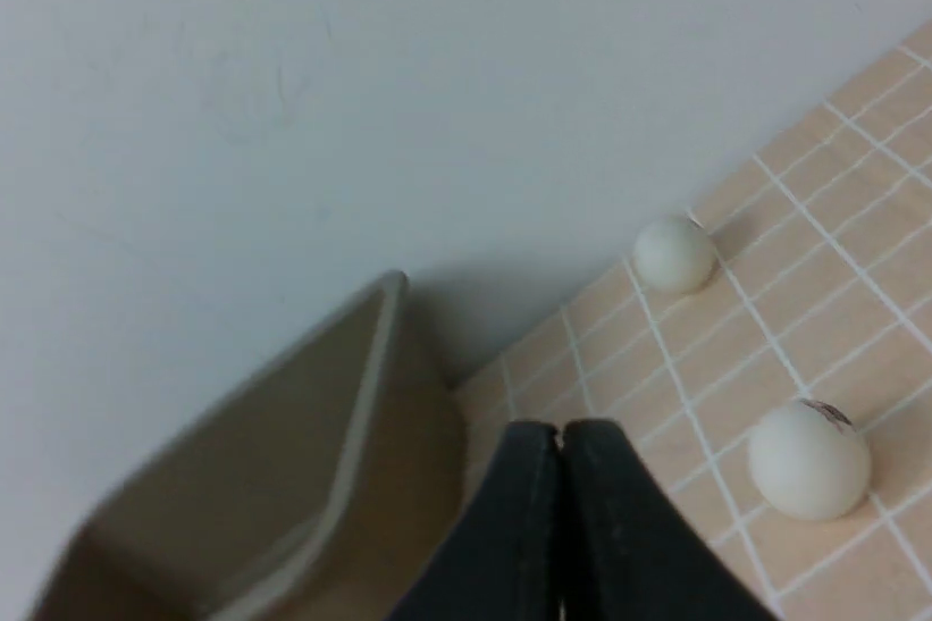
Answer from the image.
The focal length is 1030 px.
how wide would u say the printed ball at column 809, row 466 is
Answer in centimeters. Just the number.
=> 3.7
